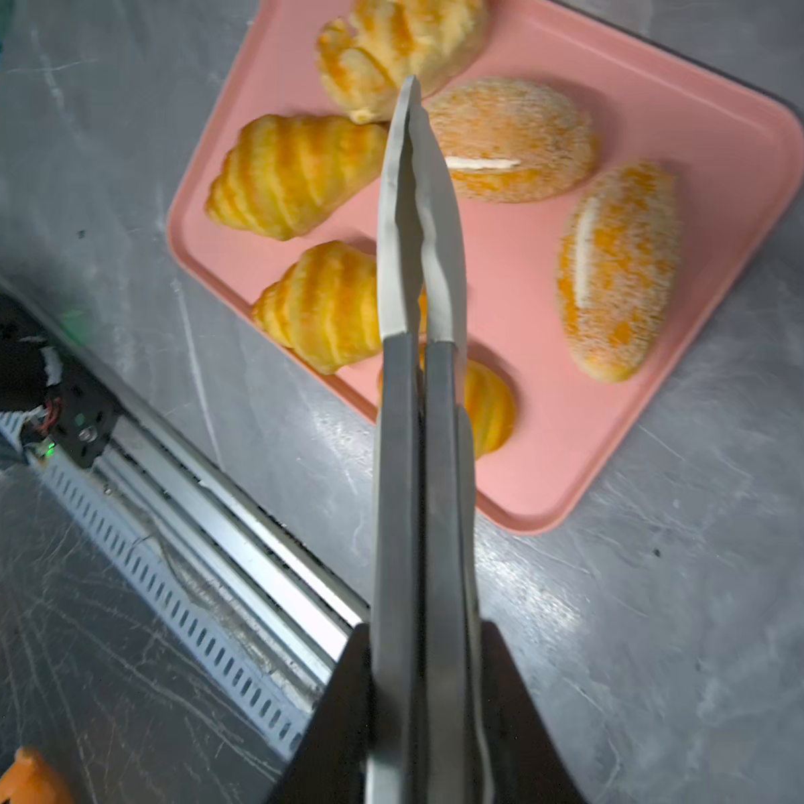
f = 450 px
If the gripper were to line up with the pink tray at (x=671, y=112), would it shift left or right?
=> right
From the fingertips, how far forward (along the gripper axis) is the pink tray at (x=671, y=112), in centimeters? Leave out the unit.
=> 23.9
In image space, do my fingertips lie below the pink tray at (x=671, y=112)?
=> yes
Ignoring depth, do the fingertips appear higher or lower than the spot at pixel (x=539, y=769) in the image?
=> higher
